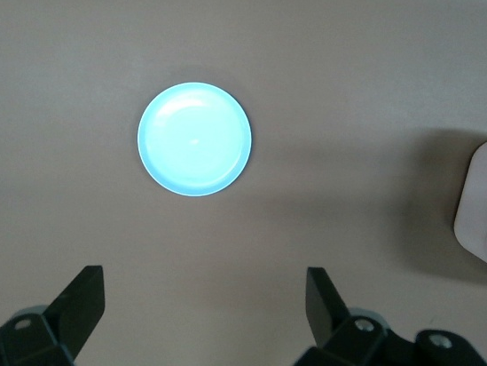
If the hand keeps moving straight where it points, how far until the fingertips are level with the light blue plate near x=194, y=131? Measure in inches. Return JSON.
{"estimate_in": 16.4}
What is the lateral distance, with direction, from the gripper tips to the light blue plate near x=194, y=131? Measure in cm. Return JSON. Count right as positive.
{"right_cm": -4.3}
